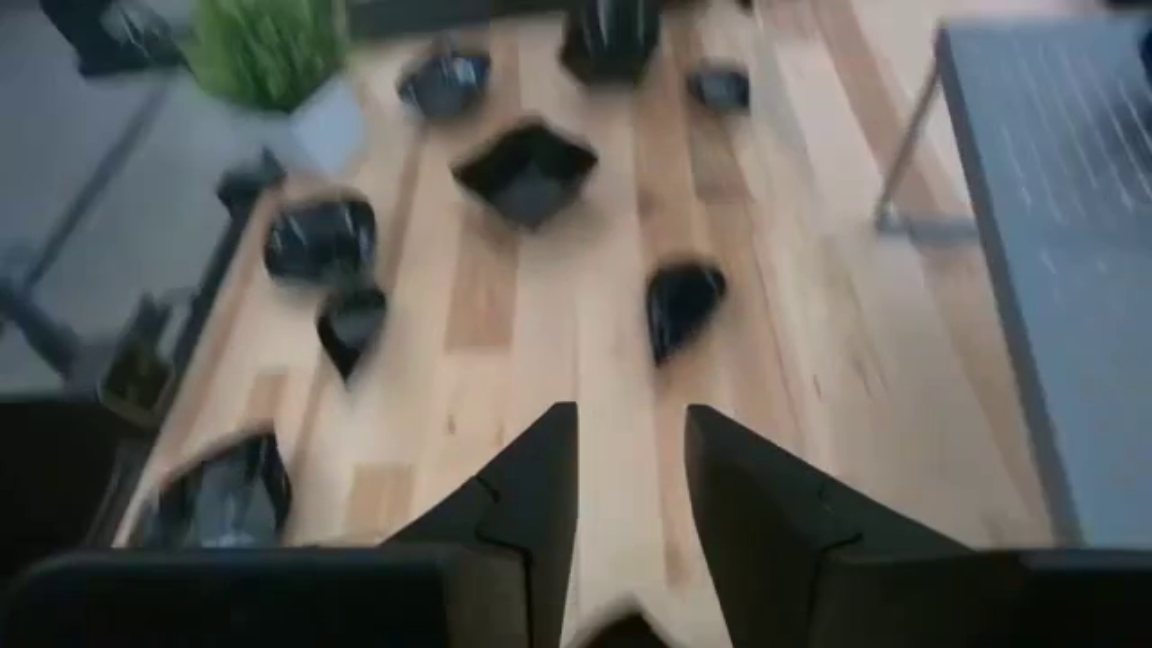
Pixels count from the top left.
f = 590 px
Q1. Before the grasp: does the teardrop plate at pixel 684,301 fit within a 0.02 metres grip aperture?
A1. nope

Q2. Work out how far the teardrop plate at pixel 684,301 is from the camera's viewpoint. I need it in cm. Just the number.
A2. 36.5

